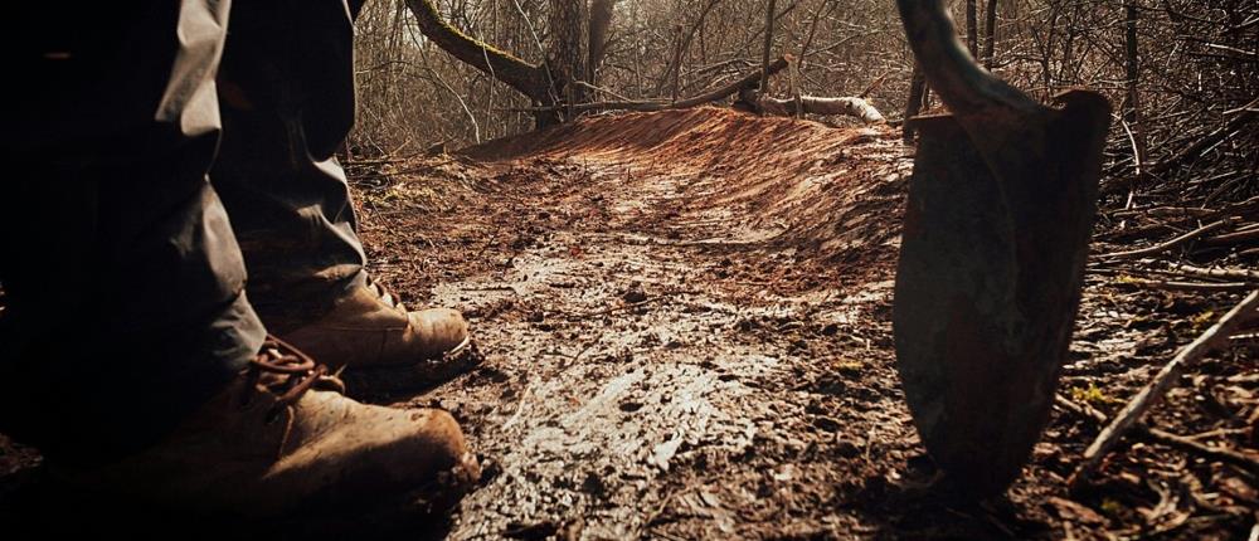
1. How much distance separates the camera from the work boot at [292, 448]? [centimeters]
It's 62.4 cm away.
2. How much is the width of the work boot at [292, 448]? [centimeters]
Close to 11.8 cm.
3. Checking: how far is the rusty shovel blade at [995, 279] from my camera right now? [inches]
The rusty shovel blade at [995, 279] sits about 22.5 in away.
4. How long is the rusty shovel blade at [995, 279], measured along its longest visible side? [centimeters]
Roughly 26.3 cm.
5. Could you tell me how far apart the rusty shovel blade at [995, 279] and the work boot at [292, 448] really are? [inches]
About 20.1 in.
